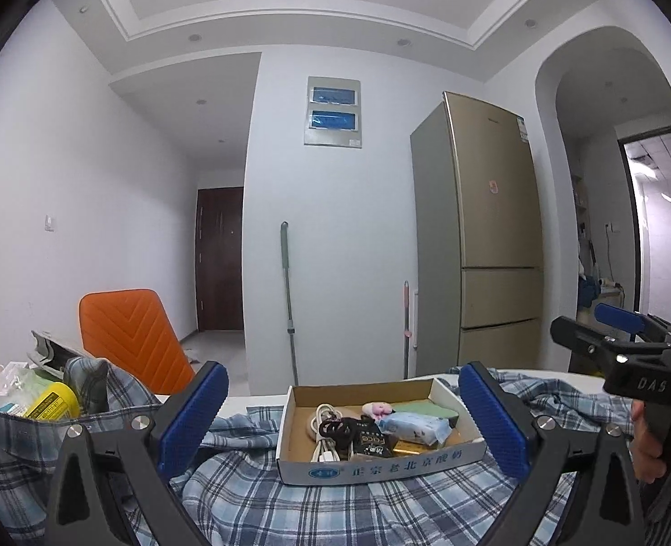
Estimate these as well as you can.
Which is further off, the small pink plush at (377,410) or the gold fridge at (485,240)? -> gold fridge
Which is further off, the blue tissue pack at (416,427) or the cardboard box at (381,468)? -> blue tissue pack
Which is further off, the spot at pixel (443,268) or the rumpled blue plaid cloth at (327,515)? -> spot at pixel (443,268)
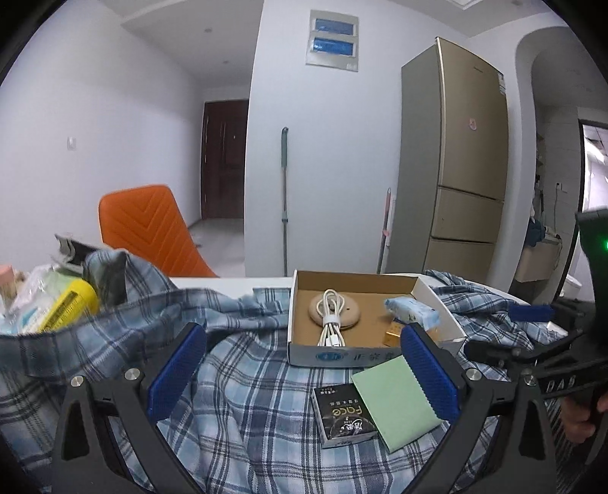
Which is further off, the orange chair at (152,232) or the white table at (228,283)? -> orange chair
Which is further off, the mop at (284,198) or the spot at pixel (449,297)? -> mop at (284,198)
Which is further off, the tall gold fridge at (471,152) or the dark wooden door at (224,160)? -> dark wooden door
